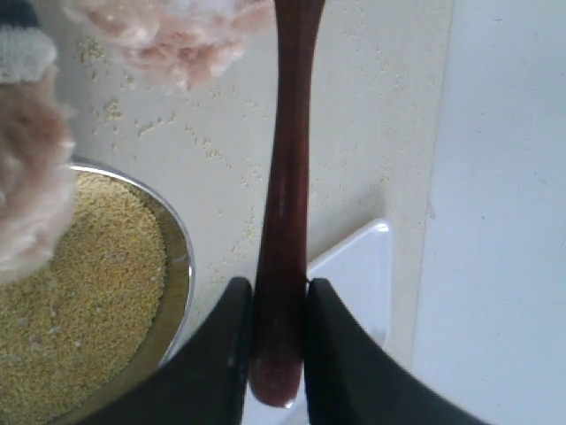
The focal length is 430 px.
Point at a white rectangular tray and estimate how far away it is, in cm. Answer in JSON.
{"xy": [355, 266], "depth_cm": 45.5}
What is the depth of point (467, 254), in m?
0.521
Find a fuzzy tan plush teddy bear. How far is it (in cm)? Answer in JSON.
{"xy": [177, 34], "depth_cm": 15.0}
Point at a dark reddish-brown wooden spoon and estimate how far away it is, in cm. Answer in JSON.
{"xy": [288, 159], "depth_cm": 11.1}
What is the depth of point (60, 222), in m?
0.109
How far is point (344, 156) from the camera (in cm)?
39.4
